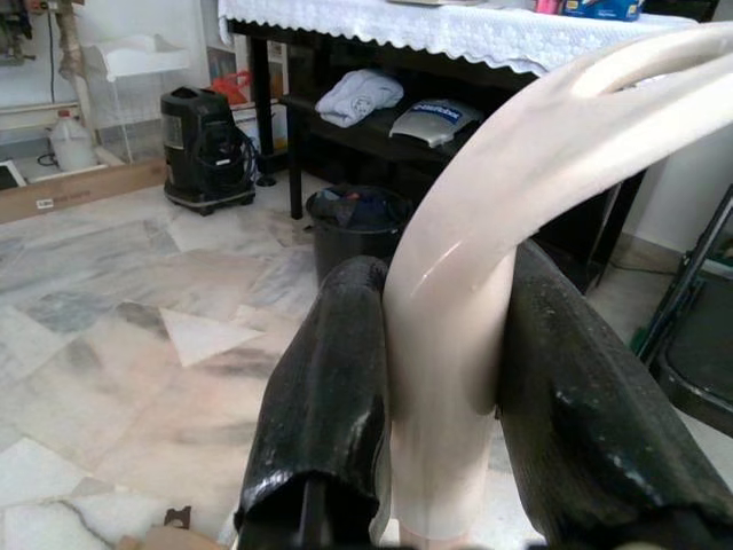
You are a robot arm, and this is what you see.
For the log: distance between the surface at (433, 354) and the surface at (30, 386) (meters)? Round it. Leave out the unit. 1.23
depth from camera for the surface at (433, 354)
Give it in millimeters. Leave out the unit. 71
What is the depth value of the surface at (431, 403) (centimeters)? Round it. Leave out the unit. 8
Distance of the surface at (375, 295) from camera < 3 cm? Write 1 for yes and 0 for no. 0
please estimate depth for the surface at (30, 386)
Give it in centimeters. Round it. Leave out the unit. 101
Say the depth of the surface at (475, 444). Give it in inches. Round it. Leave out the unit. 3
